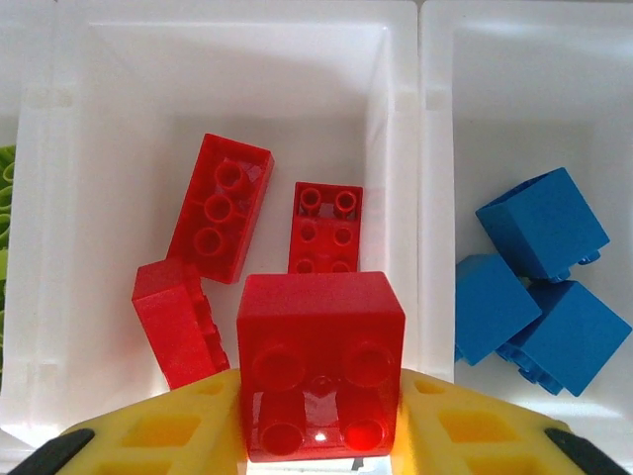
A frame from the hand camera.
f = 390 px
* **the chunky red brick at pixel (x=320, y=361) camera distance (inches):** 3.0
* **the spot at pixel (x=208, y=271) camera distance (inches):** 7.0
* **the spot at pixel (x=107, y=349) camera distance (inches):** 5.7
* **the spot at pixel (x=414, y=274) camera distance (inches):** 4.8
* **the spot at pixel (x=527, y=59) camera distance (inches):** 5.5
